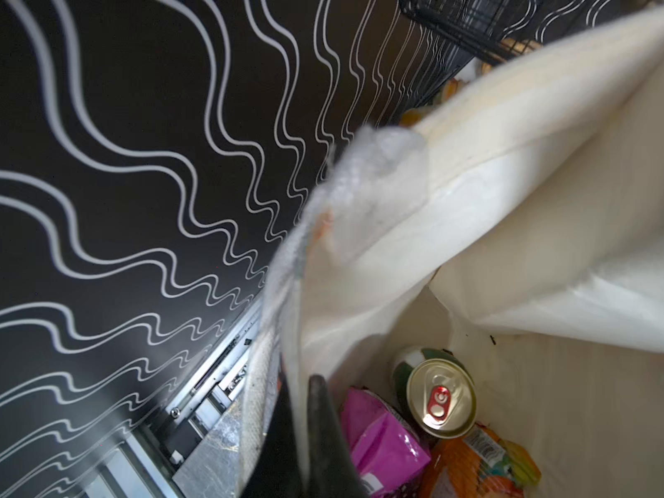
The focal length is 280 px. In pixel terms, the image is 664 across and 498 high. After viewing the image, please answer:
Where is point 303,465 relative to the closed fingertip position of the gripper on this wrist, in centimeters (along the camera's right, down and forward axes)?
(0.3, -0.3, -3.4)

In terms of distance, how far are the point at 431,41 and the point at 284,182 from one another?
0.280 m

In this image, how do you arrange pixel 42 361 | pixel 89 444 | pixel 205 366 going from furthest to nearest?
1. pixel 205 366
2. pixel 89 444
3. pixel 42 361

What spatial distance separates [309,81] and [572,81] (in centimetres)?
13.5

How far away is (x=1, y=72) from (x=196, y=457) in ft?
1.240

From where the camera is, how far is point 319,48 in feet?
0.532

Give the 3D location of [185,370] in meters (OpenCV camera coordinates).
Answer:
(-0.174, 0.133, 0.321)

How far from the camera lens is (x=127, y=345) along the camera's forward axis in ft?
0.591

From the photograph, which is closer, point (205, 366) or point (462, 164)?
point (462, 164)

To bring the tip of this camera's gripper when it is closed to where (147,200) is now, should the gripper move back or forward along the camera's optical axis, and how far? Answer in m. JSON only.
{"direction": "forward", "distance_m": 0.025}

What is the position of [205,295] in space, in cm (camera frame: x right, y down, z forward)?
(-11.2, 3.7, 23.8)

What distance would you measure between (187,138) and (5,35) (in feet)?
0.213

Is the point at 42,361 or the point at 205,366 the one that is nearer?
the point at 42,361

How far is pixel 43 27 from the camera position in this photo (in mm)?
58

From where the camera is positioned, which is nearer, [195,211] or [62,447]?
[195,211]

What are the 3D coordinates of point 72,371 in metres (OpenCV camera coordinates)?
(-0.147, 0.065, 0.149)

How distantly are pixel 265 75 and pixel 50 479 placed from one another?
0.316 meters

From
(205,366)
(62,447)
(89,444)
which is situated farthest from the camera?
(205,366)

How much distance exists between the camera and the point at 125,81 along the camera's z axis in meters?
0.082

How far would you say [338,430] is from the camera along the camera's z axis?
0.071 m

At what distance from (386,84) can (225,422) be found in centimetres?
40.5

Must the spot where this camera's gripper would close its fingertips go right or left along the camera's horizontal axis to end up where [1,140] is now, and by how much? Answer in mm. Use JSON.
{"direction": "left", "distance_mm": 78}

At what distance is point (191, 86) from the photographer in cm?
10.4

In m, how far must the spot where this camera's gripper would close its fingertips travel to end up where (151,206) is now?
0.104

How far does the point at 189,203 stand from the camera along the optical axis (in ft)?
0.478

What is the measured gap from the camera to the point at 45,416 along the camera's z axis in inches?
5.98

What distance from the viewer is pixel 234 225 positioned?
0.675 feet
